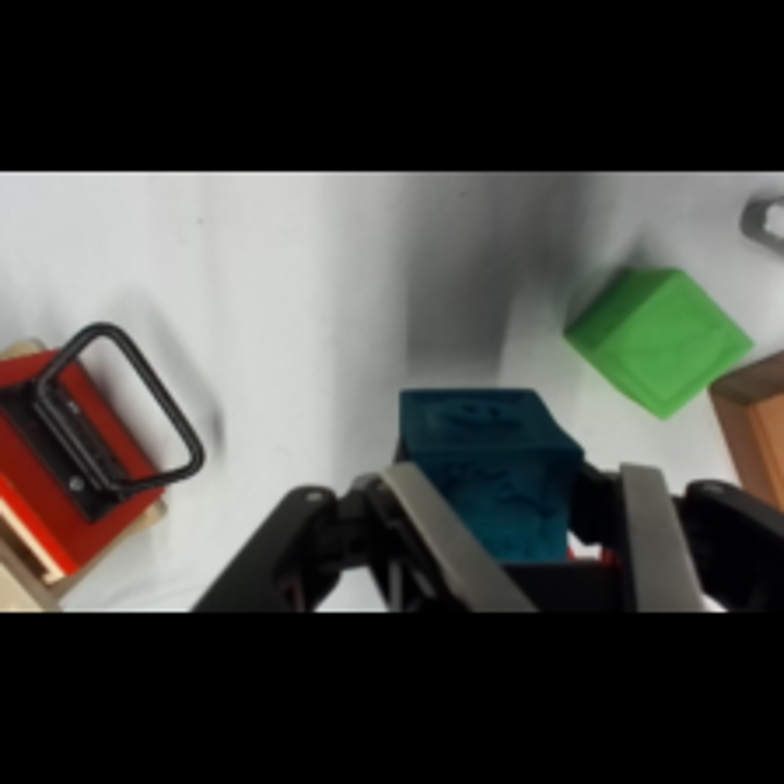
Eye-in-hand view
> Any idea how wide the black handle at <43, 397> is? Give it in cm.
6.3 cm.
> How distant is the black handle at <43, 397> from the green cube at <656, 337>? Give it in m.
0.326 m.
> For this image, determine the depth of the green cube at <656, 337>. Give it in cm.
20.9 cm.
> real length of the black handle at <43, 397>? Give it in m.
0.094 m.
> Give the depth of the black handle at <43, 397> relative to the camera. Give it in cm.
23.5 cm.
